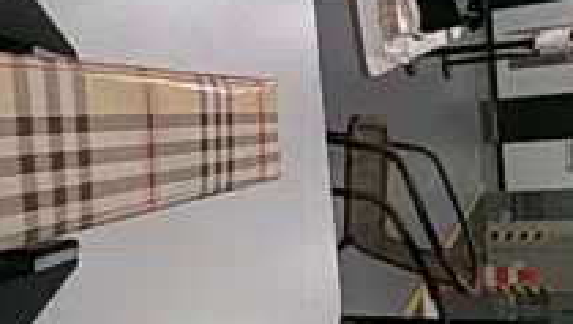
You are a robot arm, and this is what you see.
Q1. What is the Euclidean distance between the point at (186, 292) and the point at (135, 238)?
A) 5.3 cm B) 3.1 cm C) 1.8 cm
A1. A

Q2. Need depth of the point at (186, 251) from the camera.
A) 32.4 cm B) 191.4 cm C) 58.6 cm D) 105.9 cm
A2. A

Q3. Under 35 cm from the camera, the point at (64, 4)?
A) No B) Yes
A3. B

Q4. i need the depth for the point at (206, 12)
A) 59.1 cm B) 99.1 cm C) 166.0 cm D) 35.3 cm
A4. D

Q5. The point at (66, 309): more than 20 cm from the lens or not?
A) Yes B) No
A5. A

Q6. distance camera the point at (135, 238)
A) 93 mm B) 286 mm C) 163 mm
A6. B

